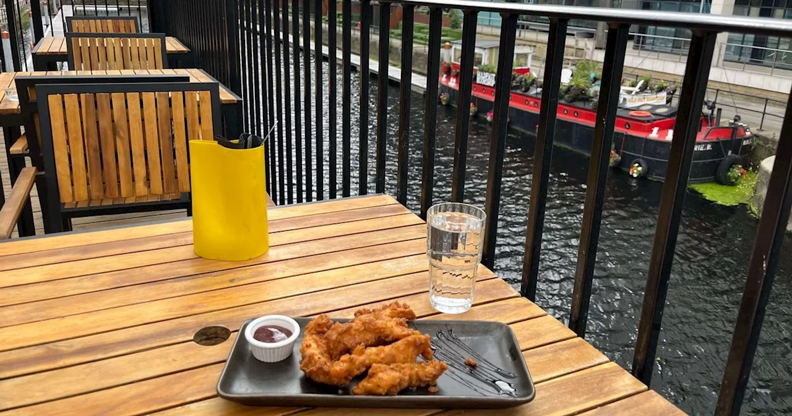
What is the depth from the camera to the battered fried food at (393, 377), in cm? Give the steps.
Opposite edges: (351, 391), (447, 365)
Physical size across the line of sight ≈ 14.7 cm
Size in the image = √((447 − 351)² + (391 − 365)²) = 99 px
Focal length ≈ 620 px
Depth = focal length × physical size / size in the image = 620 × 14.7 / 99 = 92.1 cm
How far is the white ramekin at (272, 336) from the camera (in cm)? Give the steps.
Opposite edges: (244, 335), (299, 335)
Physical size across the line of sight ≈ 8.7 cm
Size in the image = 299 − 244 = 55 px
Depth = focal length × physical size / size in the image = 620 × 8.7 / 55 = 98.1 cm
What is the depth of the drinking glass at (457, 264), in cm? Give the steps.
Opposite edges: (456, 202), (456, 314)
Physical size across the line of sight ≈ 22.1 cm
Size in the image = 314 − 202 = 112 px
Depth = focal length × physical size / size in the image = 620 × 22.1 / 112 = 122.3 cm
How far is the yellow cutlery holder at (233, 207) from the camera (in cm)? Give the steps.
Opposite edges: (217, 141), (222, 260)
Physical size across the line of sight ≈ 27.0 cm
Size in the image = √((222 − 217)² + (260 − 141)²) = 119 px
Depth = focal length × physical size / size in the image = 620 × 27.0 / 119 = 140.7 cm
